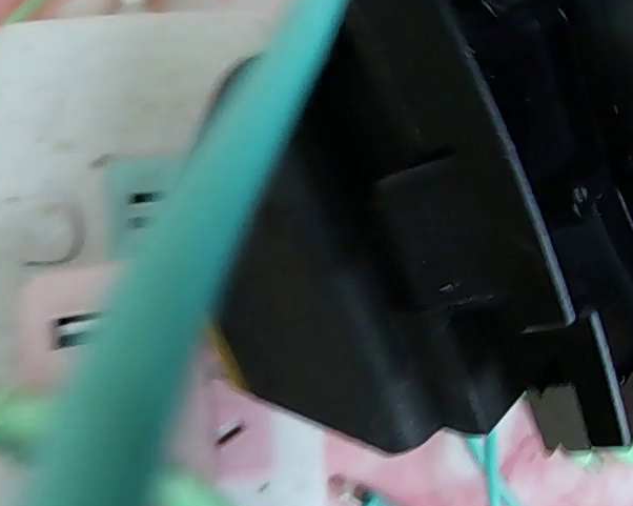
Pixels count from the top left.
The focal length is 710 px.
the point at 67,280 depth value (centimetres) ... 15
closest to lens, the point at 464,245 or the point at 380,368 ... point at 464,245
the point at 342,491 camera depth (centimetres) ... 18
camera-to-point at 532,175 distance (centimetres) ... 7
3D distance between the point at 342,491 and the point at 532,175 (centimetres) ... 13
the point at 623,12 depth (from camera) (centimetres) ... 7
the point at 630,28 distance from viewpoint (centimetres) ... 7
